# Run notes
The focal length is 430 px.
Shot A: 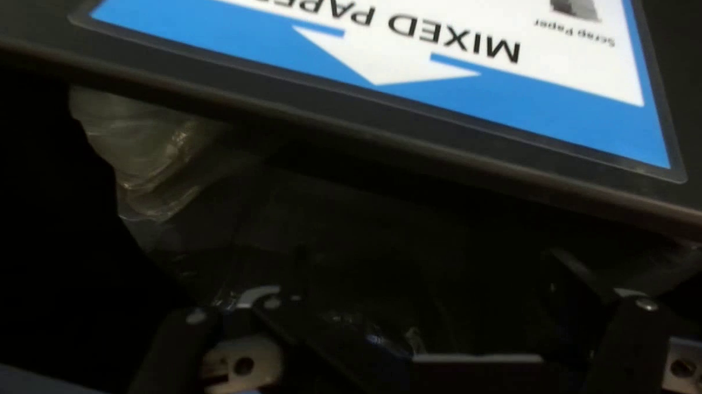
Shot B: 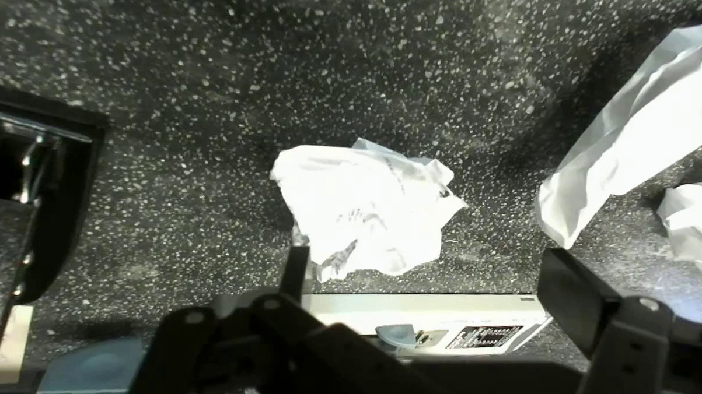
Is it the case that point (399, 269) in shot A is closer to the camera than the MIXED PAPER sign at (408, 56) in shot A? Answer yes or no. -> no
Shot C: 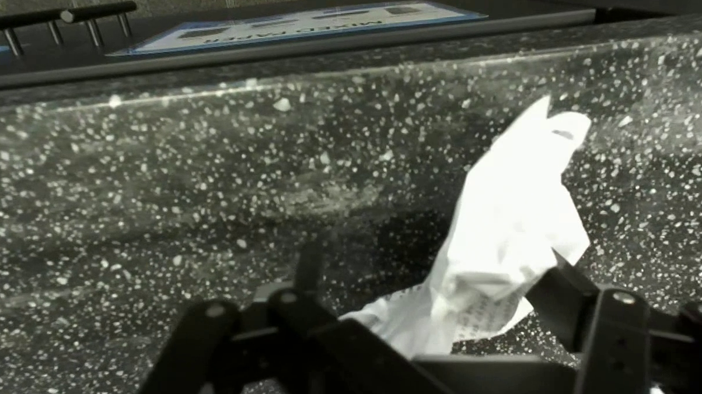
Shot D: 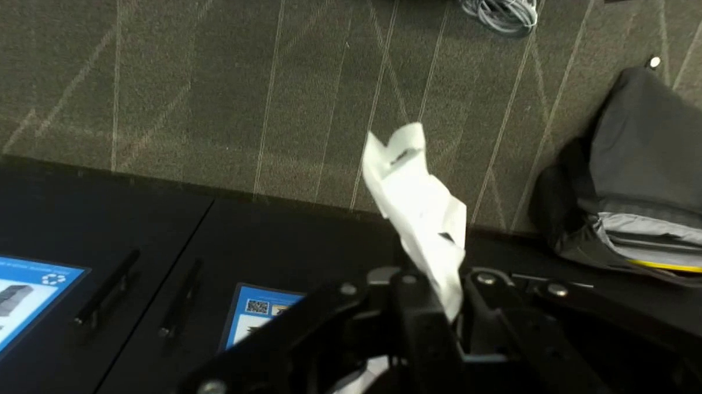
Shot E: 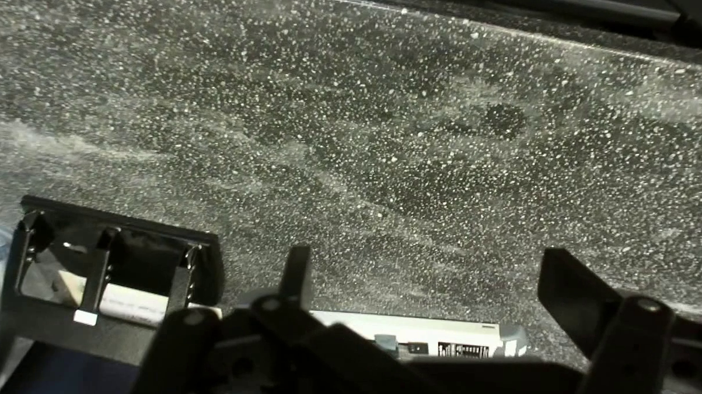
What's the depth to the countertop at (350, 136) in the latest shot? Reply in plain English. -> Maybe 15.8 inches.
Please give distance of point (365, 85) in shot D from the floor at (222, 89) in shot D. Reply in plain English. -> About 11.8 inches apart.
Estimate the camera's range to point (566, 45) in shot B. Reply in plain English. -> I'd estimate 8.3 inches.
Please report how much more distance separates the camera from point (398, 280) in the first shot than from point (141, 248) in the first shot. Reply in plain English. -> It's 6.1 inches farther away.
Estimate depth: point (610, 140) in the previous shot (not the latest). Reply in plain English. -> It's about 38.1 inches away.
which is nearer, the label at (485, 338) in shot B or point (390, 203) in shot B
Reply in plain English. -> It looks like point (390, 203) in shot B is nearer.
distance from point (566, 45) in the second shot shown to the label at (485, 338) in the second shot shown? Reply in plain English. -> Around 10.9 inches, point to point.
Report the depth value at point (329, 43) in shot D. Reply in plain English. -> It's roughly 34.8 inches from the lens.
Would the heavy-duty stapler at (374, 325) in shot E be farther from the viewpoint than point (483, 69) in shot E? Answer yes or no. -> yes
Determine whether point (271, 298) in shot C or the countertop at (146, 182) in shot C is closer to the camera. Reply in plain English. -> That would be point (271, 298) in shot C.
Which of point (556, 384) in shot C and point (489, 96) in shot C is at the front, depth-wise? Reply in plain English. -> Closer: point (556, 384) in shot C
